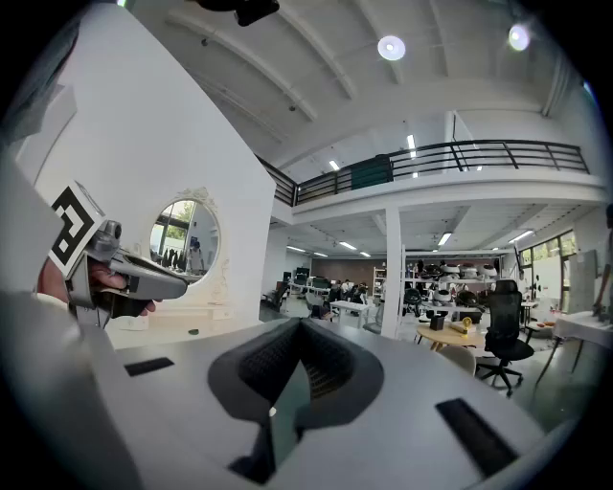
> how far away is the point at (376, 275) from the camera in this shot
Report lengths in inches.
210.1 inches
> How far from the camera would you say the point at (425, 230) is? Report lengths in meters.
3.076 meters
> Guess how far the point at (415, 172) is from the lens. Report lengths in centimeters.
218.0 centimeters
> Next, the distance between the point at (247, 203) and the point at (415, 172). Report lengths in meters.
3.013 meters
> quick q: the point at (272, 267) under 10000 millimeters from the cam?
yes
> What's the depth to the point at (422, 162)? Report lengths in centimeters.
217.6 centimeters
